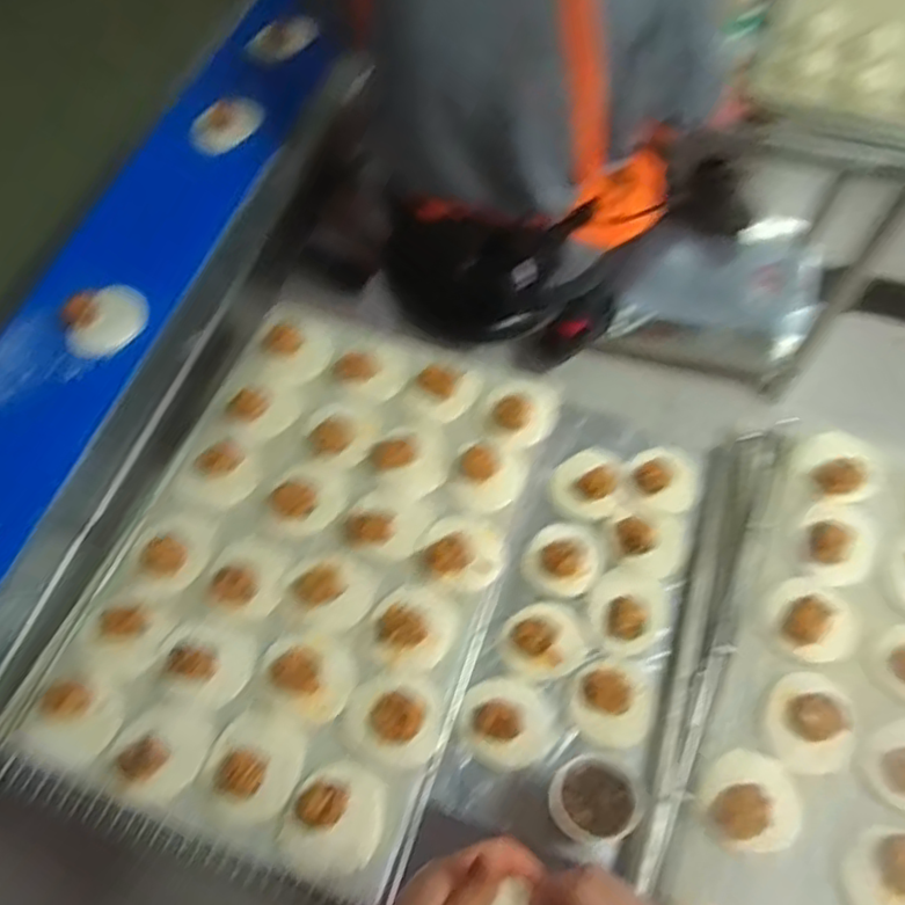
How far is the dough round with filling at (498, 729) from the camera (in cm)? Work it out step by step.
Edges: (457, 723), (551, 723)
True span ≈ 9.5 cm
Span in pixels = 551 - 457 = 94 px
Focal length ≈ 720 px
Distance from the camera = focal length × true span / span in pixels = 720 × 9.5 / 94 = 72.8 cm
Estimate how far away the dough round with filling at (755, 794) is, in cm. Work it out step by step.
Edges: (695, 800), (801, 801)
True span ≈ 9.4 cm
Span in pixels = √((801 - 695)² + (801 - 800)²) = 106 px
Distance from the camera = focal length × true span / span in pixels = 720 × 9.4 / 106 = 63.8 cm
